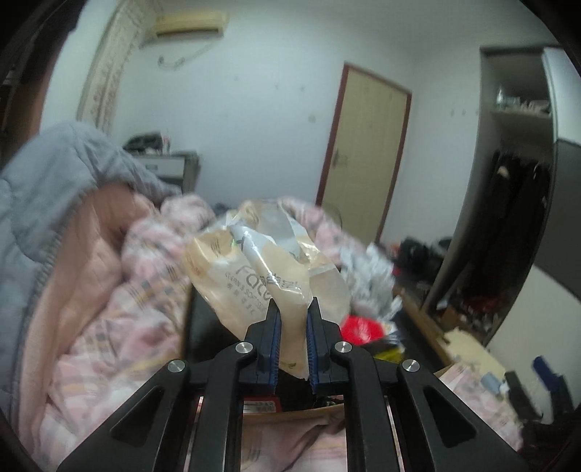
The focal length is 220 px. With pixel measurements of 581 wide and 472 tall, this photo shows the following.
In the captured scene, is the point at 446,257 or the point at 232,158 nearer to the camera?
the point at 446,257

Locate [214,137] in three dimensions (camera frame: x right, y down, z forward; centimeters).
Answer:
(-71.0, -98.5, 176.0)

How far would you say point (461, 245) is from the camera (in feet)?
3.204

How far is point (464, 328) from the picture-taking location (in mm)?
867

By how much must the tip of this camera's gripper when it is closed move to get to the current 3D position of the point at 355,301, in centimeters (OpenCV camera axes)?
(7.8, 3.4, 13.6)

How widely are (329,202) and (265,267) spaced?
218.6 cm

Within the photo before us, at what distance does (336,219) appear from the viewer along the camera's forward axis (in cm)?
231.4

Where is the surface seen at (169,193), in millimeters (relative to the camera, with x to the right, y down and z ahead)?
(-478, -205, 753)

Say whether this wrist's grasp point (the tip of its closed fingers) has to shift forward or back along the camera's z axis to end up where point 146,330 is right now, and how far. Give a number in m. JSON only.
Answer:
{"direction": "forward", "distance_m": 0.050}

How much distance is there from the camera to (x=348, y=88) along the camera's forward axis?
176.4cm

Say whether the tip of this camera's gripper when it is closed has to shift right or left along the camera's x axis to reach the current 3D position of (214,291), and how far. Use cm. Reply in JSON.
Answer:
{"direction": "left", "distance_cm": 4.9}

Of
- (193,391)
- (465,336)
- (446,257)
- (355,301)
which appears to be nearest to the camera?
(193,391)

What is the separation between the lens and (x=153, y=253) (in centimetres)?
34.9

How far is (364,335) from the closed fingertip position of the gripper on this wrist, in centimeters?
13.3

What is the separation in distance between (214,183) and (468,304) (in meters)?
2.226

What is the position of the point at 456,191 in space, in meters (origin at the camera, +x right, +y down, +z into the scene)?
(1.343, -0.448, 1.439)

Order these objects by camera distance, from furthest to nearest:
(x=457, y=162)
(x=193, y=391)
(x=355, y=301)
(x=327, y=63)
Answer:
(x=327, y=63) > (x=457, y=162) > (x=355, y=301) > (x=193, y=391)

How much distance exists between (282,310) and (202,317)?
14.4cm

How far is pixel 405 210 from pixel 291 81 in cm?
171.9

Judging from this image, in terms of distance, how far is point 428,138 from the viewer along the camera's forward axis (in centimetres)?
174.9

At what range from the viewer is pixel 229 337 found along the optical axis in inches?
7.89

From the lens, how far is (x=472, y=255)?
0.933m

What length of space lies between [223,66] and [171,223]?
1.941 meters

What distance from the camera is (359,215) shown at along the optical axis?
233.8 cm

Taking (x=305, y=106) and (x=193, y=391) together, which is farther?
(x=305, y=106)

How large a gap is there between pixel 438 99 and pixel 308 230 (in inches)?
88.67

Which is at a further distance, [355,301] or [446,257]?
[446,257]
